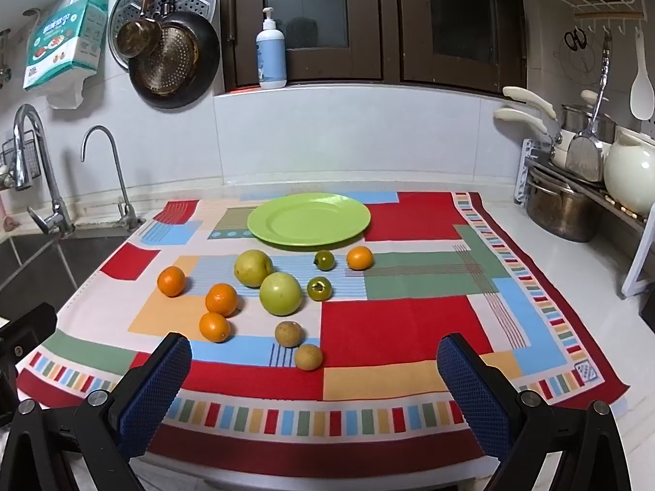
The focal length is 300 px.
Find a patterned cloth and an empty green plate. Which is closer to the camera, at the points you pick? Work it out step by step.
Patterned cloth: pixel (407, 324), depth ≈ 31.4 cm
Empty green plate: pixel (309, 218), depth ≈ 55.4 cm
Comparison: 31.4 < 55.4
Closer: patterned cloth
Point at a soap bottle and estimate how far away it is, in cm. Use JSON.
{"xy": [272, 53], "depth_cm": 51.7}
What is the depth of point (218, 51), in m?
0.50
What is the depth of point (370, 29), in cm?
53.1
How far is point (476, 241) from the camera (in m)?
0.47
